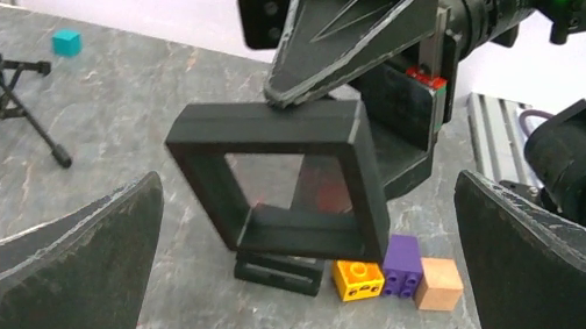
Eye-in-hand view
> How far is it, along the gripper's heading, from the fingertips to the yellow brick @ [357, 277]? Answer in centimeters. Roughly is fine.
8 centimeters forward.
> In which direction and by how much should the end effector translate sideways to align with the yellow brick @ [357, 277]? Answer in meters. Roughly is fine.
For the yellow brick @ [357, 277]: 0.03 meters to the right.
